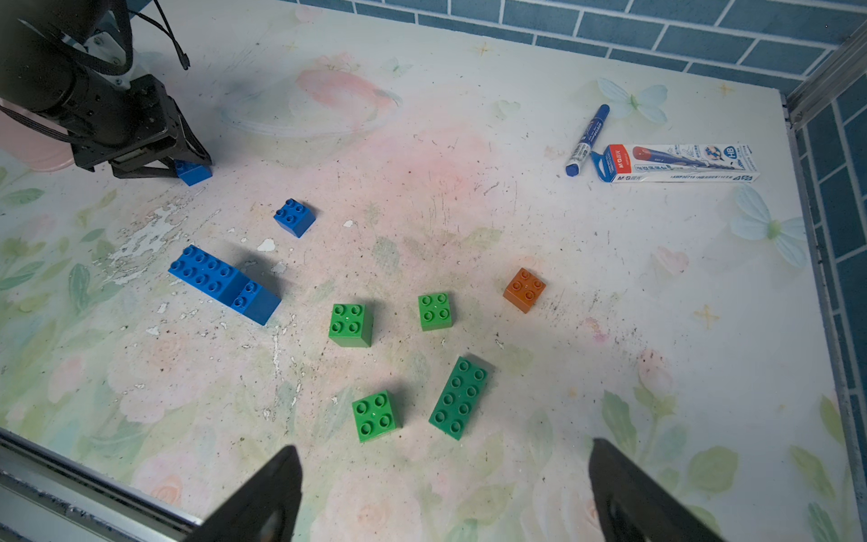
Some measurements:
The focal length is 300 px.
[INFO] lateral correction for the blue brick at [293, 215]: 17.4 cm to the left
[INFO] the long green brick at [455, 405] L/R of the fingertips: Right
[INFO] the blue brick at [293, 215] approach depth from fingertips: 29.1 cm
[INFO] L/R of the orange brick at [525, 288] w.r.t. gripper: Right
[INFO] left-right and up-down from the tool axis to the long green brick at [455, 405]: 1.5 cm to the right, 13.3 cm down
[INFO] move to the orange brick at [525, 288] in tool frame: 9.0 cm to the right, 6.4 cm down, 22.1 cm forward
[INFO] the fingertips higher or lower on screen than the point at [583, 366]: Lower
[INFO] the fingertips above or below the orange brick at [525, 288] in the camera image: Below
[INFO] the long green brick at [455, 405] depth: 27.9 cm
